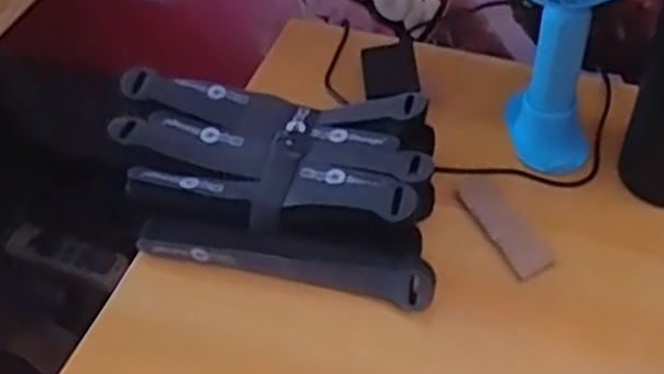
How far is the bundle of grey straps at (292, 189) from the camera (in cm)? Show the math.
Edges: (107, 133), (433, 160)
Real size ≈ 22.0 cm
Apparent size = √((433 - 107)² + (160 - 133)²) = 327 px
Focal length ≈ 780 px
Depth = focal length × real size / apparent size = 780 × 22.0 / 327 = 52.5 cm
